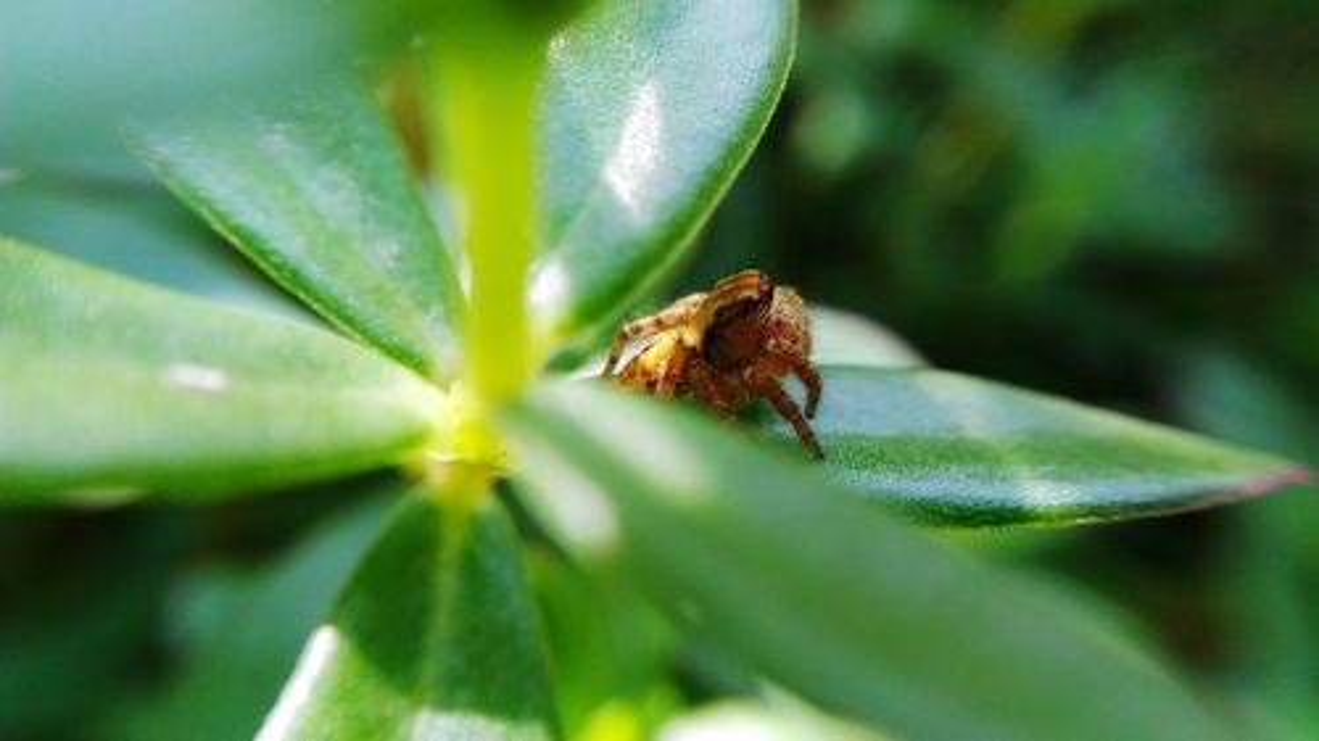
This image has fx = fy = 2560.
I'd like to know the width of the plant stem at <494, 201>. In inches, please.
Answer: Maybe 0.1 inches.
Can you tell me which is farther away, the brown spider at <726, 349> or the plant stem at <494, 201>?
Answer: Probably the brown spider.
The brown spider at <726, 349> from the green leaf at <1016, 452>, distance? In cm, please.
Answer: Somewhere around 1.4 centimeters.
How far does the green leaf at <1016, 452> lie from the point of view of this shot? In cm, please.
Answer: I'd estimate 10.8 centimeters.
